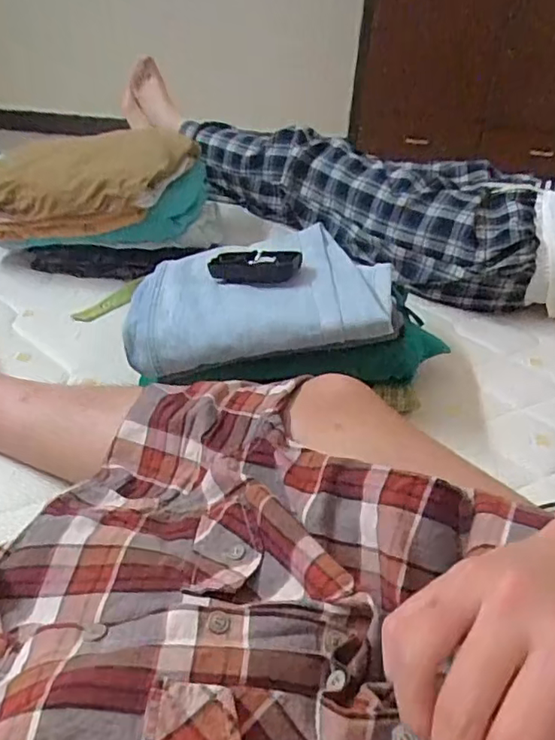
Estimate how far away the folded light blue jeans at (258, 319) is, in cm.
72.3
